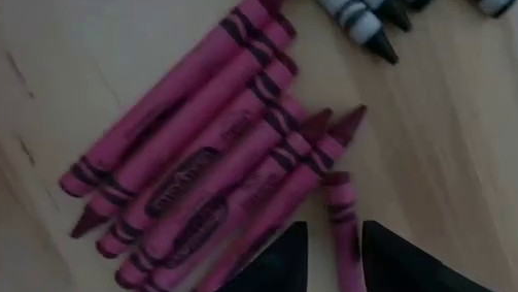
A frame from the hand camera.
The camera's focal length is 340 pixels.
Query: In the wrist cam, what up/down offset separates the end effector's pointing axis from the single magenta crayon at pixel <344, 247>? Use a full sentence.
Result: In the eye-in-hand camera, the up/down gap between the gripper's aim and the single magenta crayon at pixel <344, 247> is 5 mm down.
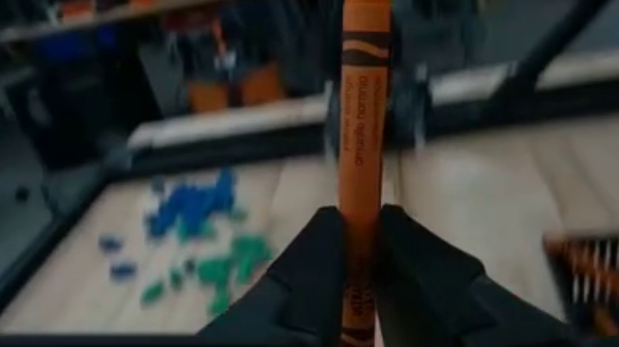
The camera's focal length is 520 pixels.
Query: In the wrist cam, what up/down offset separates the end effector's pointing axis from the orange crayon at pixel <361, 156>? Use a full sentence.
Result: In the eye-in-hand camera, the up/down gap between the gripper's aim and the orange crayon at pixel <361, 156> is 19 mm up.
